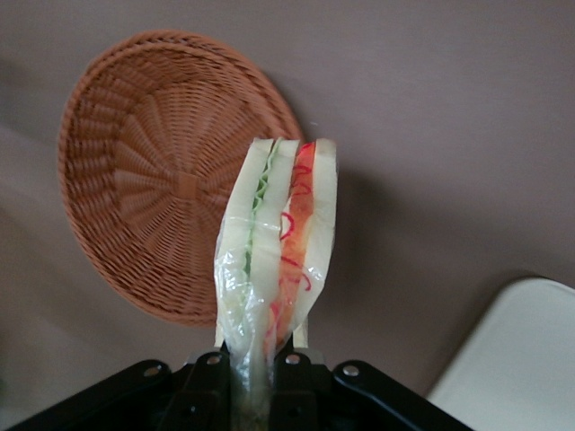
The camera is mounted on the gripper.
How far back from the lens is the sandwich? No need to be exact. Tell me briefly. Somewhere near 140 millimeters.
Locate the basket and estimate the distance from the camera (mm). (170, 179), 394 millimeters
